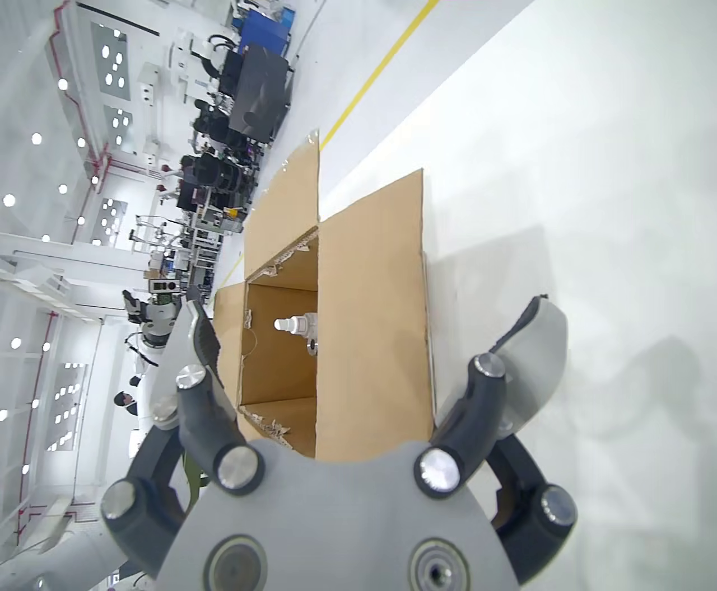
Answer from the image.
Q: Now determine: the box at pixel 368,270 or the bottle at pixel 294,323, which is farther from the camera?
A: bottle
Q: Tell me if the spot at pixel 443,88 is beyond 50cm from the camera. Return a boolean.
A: false
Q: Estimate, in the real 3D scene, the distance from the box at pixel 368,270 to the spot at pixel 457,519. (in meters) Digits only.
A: 0.162
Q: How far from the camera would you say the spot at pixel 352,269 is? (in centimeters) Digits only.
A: 21.5
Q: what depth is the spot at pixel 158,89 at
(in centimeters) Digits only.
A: 488.1
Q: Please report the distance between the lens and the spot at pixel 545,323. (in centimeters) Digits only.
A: 8.3
